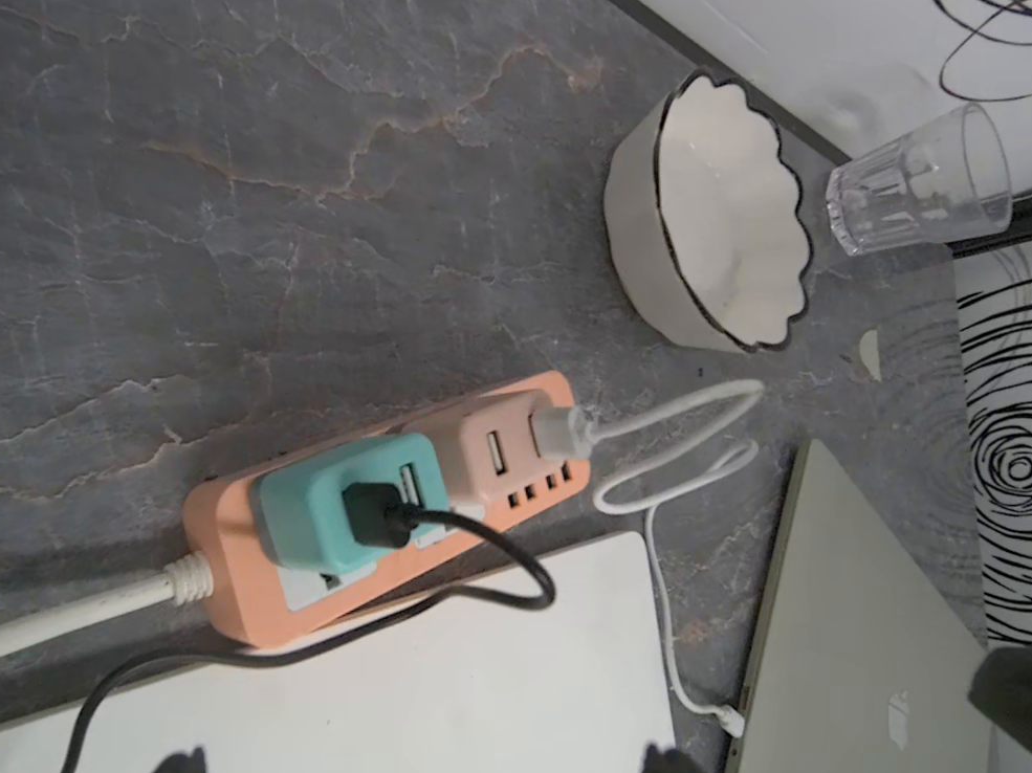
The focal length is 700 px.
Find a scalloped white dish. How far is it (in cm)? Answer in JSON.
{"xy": [710, 247], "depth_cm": 41.0}
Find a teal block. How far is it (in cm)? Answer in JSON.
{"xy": [305, 526], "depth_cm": 17.8}
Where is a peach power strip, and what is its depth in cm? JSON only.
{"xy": [249, 600], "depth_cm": 20.6}
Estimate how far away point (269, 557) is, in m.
0.211
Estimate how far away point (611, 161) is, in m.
0.374
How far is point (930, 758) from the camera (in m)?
0.475
